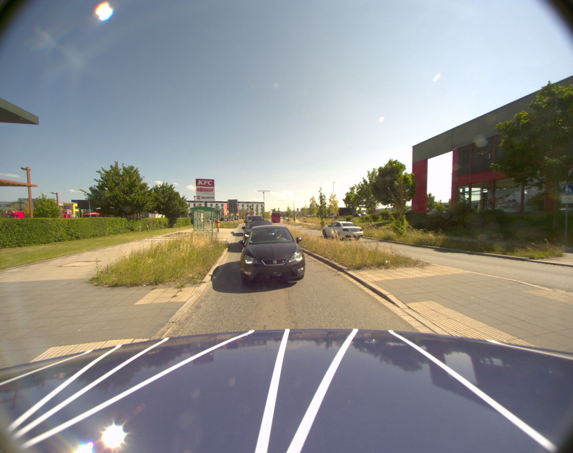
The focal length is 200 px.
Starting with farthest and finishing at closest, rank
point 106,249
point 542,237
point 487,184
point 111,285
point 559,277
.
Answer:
1. point 487,184
2. point 542,237
3. point 106,249
4. point 559,277
5. point 111,285

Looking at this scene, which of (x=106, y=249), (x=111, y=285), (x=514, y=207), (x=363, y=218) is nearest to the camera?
(x=111, y=285)

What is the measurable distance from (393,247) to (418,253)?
239 cm

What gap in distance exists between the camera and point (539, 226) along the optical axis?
45.4 feet

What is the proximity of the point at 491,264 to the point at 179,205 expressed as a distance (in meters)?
32.0

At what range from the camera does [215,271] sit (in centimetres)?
675

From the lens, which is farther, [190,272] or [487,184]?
[487,184]

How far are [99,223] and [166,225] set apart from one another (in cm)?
1270

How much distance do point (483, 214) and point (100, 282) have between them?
23.9 metres

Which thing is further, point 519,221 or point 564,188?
point 519,221

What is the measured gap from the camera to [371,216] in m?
34.7

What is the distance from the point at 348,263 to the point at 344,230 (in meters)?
9.13

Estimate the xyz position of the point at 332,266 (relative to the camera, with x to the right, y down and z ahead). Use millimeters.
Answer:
(1521, 1276, 6787)

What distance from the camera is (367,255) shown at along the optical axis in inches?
281

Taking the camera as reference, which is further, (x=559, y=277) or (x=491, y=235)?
(x=491, y=235)

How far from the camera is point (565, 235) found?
11762 millimetres

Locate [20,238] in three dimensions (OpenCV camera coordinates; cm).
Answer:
(-1291, 47, 974)

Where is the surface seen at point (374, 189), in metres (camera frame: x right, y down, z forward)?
(10.42, -4.76, 24.19)

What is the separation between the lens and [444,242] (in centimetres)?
1128

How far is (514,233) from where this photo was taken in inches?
544

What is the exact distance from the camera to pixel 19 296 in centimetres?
443

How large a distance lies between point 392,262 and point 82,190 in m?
25.1

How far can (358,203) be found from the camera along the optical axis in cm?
2934
